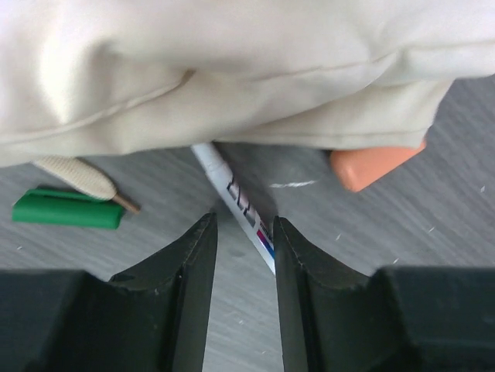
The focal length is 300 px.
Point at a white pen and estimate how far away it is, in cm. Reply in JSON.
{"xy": [219, 173], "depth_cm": 13.7}
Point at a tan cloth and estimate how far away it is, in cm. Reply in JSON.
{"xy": [107, 77], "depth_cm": 8.4}
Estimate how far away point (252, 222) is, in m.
0.15
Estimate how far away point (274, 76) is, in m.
0.09
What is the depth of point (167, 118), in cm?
10.1
